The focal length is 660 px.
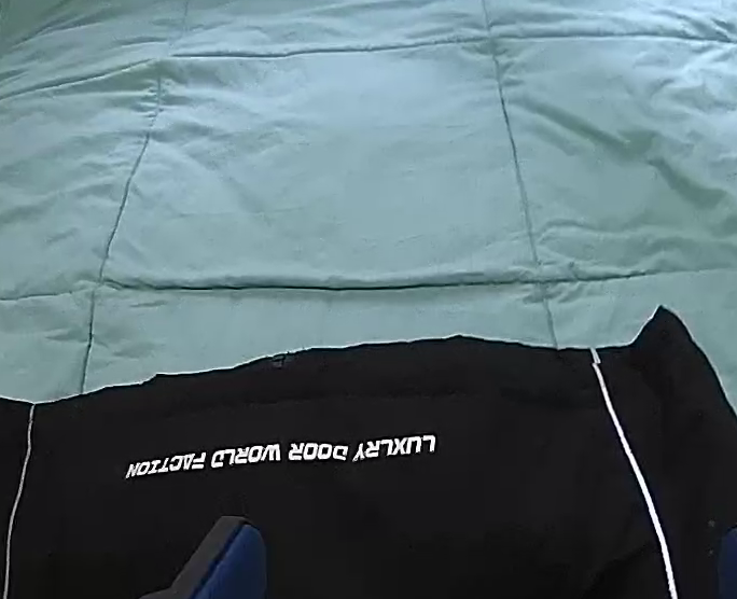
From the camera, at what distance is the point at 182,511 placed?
1.062 ft

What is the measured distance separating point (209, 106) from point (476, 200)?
0.302m

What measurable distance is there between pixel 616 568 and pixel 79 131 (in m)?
0.658

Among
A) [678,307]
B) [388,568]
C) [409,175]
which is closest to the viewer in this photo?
[388,568]

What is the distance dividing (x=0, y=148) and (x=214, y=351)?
0.438 meters

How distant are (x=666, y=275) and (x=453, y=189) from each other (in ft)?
0.601

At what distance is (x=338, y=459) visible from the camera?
324 mm

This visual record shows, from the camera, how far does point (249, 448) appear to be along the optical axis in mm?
337

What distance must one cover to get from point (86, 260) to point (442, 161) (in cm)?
32.4

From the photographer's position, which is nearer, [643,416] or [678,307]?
[643,416]

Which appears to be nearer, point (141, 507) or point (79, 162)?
point (141, 507)

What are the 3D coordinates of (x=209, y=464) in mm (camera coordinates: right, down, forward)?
(-85, 84, 335)

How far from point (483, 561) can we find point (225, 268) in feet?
1.066

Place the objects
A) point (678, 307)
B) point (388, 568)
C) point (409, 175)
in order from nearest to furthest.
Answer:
point (388, 568) → point (678, 307) → point (409, 175)

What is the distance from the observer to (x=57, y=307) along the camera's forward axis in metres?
0.538

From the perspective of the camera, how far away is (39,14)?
2.754 feet

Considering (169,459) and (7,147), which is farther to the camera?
(7,147)

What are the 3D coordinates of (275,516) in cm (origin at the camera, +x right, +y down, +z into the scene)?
(-4.8, 10.4, 31.1)

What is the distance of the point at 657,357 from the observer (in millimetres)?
345

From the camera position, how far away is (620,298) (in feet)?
1.468

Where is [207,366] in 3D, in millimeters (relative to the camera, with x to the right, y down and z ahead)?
(-120, 48, 482)

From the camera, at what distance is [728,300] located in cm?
42.3

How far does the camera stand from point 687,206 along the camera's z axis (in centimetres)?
47.8
